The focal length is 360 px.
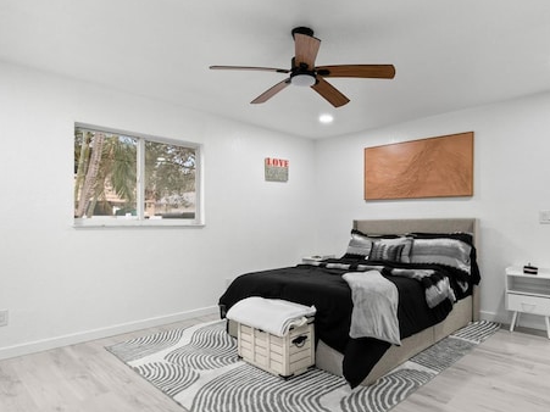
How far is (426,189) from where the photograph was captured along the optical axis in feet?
14.2

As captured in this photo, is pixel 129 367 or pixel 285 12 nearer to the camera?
pixel 285 12

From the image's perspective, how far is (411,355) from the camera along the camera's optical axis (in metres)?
2.76

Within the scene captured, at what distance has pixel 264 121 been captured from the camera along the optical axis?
4.78 metres

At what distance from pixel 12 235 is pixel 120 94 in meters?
1.62

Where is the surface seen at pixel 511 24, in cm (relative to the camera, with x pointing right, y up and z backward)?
(160, 122, -228)

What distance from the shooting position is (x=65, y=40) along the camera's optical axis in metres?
2.88

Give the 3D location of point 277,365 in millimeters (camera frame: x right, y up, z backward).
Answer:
(30, -1145, -2572)

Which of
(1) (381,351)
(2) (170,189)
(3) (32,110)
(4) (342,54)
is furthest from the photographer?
(2) (170,189)

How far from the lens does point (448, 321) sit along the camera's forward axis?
3.23 m

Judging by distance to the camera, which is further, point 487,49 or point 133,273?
point 133,273

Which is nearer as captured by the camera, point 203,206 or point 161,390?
point 161,390

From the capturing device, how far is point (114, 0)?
2.33m

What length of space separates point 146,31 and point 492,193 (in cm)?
366

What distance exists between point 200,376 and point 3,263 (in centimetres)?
192

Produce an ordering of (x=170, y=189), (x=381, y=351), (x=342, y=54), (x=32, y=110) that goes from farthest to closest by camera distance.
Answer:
(x=170, y=189)
(x=32, y=110)
(x=342, y=54)
(x=381, y=351)

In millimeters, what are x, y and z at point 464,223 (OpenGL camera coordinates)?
(2187, -205, -3904)

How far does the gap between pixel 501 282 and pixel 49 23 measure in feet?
15.0

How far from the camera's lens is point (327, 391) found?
231cm

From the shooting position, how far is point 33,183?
11.2 feet

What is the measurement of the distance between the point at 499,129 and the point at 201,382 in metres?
3.82

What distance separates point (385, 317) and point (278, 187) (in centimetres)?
317

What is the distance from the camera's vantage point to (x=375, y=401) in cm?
214
